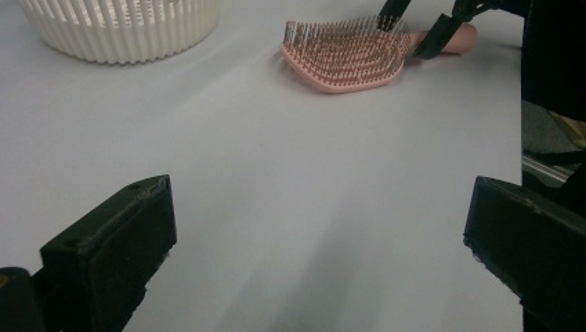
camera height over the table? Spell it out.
six inches

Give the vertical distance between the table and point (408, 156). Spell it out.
zero inches

